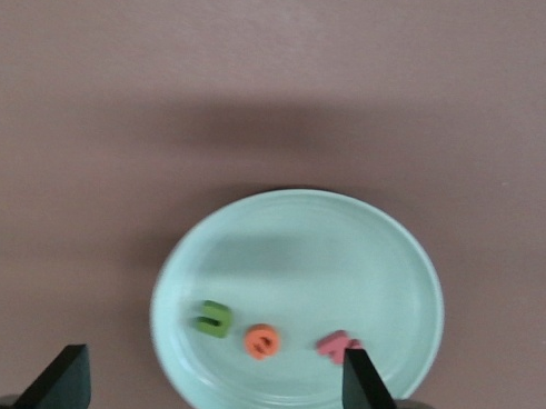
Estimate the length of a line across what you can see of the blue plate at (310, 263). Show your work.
True size: about 19.7 cm
Opposite edges: (151, 316), (443, 316)
Size in pixels = 443 - 151 = 292 px
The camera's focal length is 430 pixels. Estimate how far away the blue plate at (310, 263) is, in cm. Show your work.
Distance from the camera = focal length * true size / size in pixels = 430 * 19.7 / 292 = 29.0 cm
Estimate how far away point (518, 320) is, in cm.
31.5
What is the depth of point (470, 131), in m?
0.280
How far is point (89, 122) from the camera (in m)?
0.288
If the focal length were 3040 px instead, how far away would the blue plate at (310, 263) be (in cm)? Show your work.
Distance from the camera = focal length * true size / size in pixels = 3040 * 19.7 / 292 = 205.1 cm
